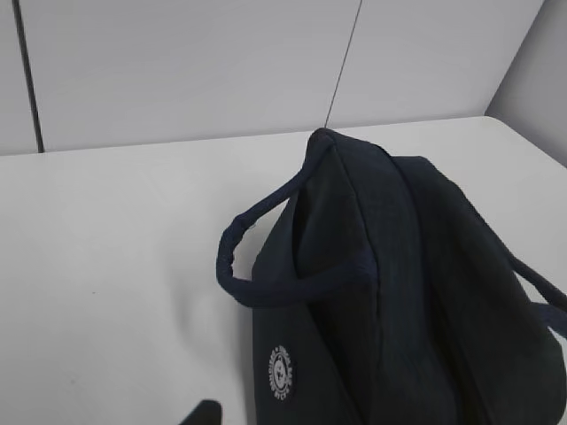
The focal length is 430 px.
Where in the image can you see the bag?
(399, 293)

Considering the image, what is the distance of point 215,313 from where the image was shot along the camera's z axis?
367 mm

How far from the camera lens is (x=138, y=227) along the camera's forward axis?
420 mm

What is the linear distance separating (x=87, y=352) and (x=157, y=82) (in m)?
0.30

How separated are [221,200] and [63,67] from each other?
20.5 cm

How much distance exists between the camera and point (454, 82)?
2.342ft

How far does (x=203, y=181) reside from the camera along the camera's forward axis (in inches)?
19.11

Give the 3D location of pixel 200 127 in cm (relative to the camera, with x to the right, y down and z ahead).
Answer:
(-11.0, -9.5, 56.1)

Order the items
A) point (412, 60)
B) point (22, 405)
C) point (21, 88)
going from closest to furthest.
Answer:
point (22, 405) → point (21, 88) → point (412, 60)

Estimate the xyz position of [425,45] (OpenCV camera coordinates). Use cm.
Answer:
(19.9, -22.1, 62.6)

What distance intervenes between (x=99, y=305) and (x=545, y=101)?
0.73 m

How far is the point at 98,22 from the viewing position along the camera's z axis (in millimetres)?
426

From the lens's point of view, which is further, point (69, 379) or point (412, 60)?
point (412, 60)

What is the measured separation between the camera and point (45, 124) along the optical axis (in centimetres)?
47.1

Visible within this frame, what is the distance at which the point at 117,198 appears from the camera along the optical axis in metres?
0.44

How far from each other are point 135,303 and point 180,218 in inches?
4.06

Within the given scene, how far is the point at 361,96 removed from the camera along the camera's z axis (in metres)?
0.64

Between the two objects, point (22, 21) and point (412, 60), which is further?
point (412, 60)
